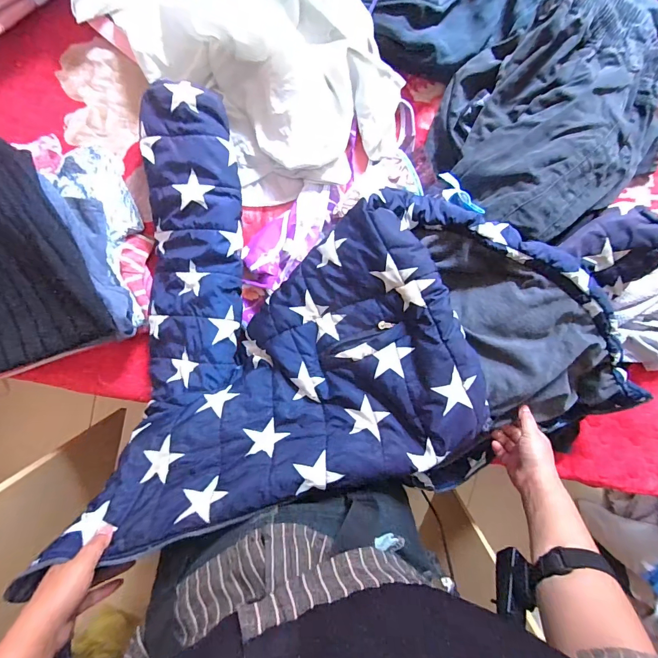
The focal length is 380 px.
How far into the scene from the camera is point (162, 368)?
1.981ft

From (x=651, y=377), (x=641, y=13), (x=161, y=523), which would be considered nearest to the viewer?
(x=161, y=523)

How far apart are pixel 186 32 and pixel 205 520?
0.655m

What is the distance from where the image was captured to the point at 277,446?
49.5 centimetres

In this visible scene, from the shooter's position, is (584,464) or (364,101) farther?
(584,464)

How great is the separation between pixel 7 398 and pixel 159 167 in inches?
40.29

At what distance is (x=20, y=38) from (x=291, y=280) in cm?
56.8

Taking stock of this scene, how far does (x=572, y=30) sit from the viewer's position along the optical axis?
494mm

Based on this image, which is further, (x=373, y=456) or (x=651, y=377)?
(x=651, y=377)

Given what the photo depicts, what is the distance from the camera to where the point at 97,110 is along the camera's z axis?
638mm

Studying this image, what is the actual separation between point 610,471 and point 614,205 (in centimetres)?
50.3

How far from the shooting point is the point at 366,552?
11.38 inches

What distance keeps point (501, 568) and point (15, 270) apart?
0.777m

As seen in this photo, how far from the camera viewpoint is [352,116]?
573 millimetres

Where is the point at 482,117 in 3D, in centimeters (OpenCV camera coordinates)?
(23.4, -31.8, 55.6)

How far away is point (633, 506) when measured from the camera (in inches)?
44.85

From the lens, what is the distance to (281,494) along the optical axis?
1.475ft

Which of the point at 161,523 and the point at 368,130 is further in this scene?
the point at 368,130

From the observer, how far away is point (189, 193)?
56.7cm

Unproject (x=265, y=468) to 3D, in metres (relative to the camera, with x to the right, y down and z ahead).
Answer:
(-0.076, 0.171, 0.477)

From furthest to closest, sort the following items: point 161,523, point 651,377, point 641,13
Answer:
point 651,377, point 641,13, point 161,523

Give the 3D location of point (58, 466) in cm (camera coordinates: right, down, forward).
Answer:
(-53.2, 27.4, 80.5)

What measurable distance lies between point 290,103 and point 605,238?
1.599 ft
